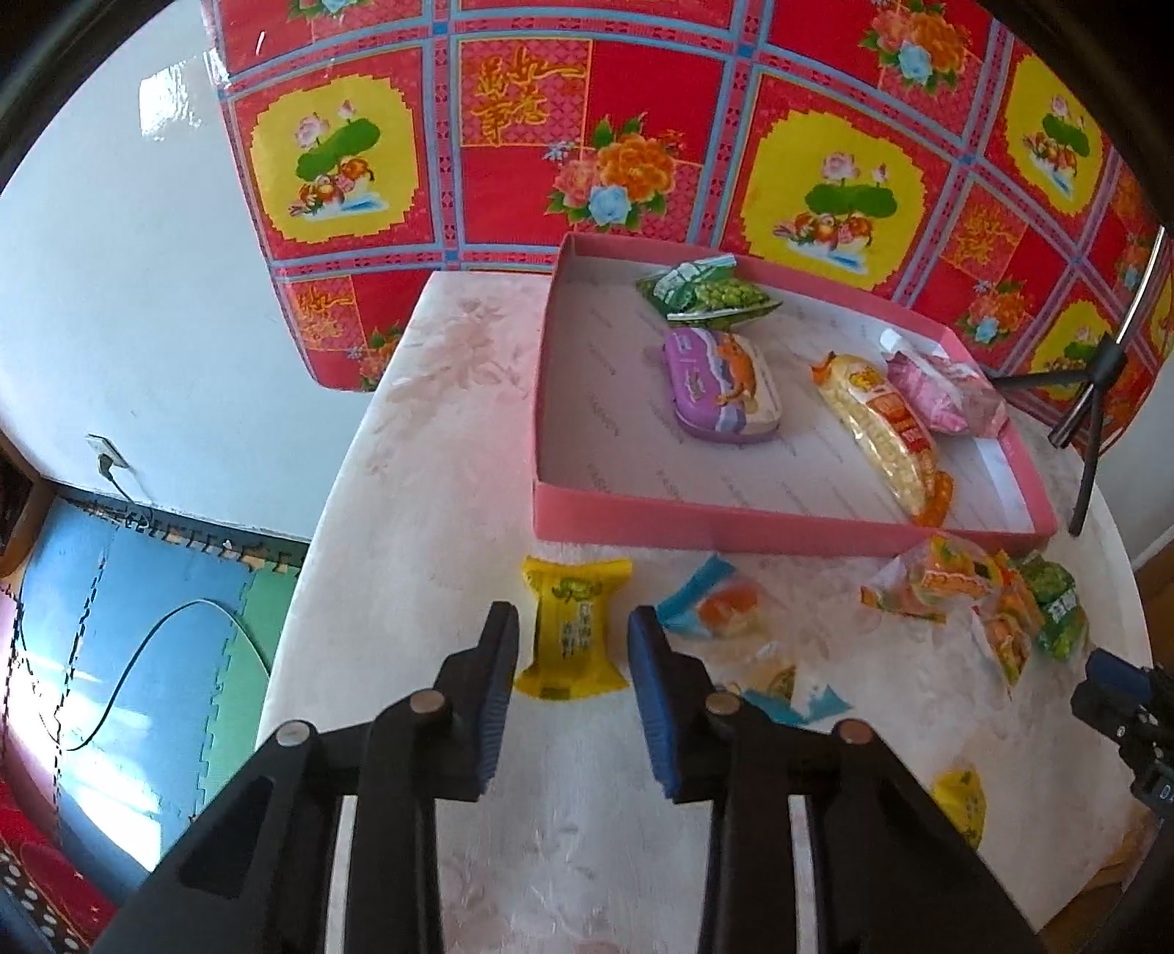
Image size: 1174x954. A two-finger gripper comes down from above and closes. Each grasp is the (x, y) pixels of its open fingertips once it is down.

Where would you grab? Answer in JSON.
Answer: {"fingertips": [[642, 383], [781, 399]]}

